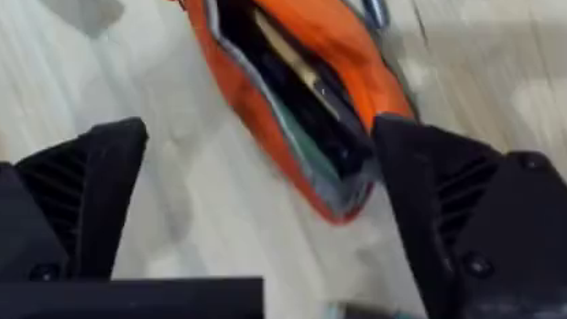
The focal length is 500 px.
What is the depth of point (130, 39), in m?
0.407
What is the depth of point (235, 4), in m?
0.300
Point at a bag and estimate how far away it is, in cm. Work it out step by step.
Location: (306, 80)
Edge pixels: (223, 93), (345, 1)
Size in the image = √((345 − 223)² + (93 − 1)²) = 153 px
Physical size ≈ 9.5 cm
Depth = focal length × physical size / size in the image = 500 × 9.5 / 153 = 31.0 cm
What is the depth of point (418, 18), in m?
0.344
